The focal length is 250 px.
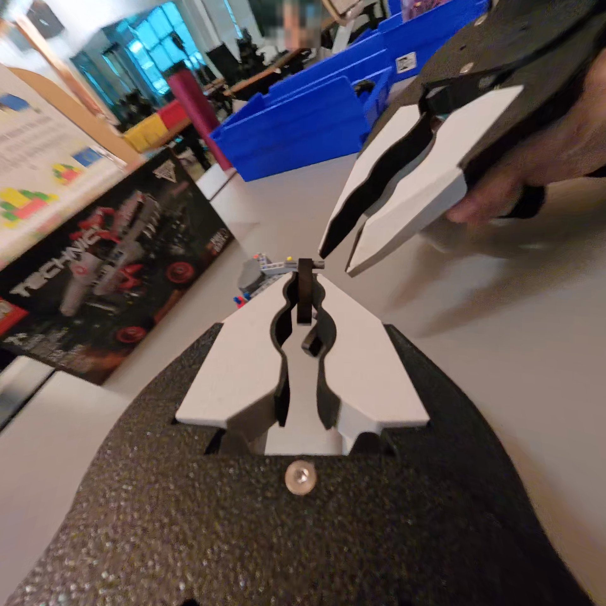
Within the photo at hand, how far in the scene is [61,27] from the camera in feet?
14.74

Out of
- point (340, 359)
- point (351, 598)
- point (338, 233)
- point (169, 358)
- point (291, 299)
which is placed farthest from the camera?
point (169, 358)

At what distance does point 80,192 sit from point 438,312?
485 mm

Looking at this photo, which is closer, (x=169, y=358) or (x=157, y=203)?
(x=169, y=358)

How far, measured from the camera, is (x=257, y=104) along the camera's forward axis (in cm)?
57.2

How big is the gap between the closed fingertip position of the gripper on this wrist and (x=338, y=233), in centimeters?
3.5

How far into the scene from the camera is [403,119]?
149 mm

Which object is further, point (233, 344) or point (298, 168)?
point (298, 168)

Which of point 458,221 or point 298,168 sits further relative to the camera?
point 298,168

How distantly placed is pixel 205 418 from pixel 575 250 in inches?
9.71

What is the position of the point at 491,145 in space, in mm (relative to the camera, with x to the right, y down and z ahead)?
(76, -63, 102)

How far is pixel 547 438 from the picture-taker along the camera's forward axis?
12.3 centimetres

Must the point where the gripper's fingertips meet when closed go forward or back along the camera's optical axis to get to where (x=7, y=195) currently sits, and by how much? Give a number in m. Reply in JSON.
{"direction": "forward", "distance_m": 0.170}

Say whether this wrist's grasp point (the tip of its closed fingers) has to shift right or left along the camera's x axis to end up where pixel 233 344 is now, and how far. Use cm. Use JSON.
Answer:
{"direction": "left", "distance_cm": 2.4}

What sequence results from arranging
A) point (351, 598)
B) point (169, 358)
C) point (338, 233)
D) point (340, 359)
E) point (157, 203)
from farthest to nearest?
1. point (157, 203)
2. point (169, 358)
3. point (338, 233)
4. point (340, 359)
5. point (351, 598)

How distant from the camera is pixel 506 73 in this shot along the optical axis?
0.377ft

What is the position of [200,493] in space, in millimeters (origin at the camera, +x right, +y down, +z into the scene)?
(-19, 36, 47)

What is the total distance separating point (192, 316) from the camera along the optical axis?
31.3cm

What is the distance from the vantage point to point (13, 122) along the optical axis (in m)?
0.34

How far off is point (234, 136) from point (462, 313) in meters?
0.48

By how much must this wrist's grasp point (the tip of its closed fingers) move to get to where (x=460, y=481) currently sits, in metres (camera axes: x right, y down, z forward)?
(0.033, 0.052, -0.100)

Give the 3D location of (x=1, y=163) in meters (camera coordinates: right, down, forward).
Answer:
(-0.387, -0.179, 0.326)

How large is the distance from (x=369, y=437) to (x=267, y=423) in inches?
1.11

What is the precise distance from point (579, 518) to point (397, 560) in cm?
12.7

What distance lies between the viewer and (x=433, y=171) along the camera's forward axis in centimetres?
11.4

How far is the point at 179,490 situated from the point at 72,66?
7750 millimetres

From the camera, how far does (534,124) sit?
0.10 metres
